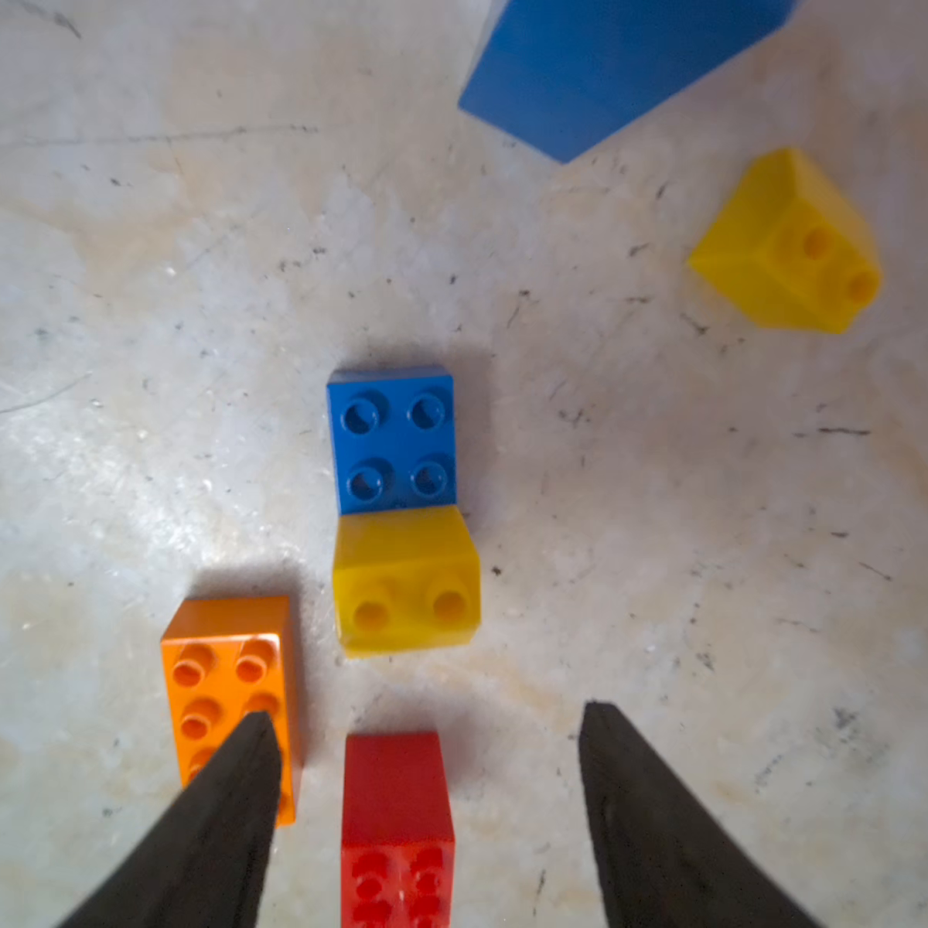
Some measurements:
Q1. If the items were listed from top to bottom as they appear in the image, would the blue brick @ (391, 411) come after the yellow brick @ (407, 565)?
A1. No

Q2. Suppose the gripper picks items starting from the bottom of the frame and working up. Which of the blue brick @ (391, 411) or the yellow brick @ (407, 565) does it pick second?
A2. The blue brick

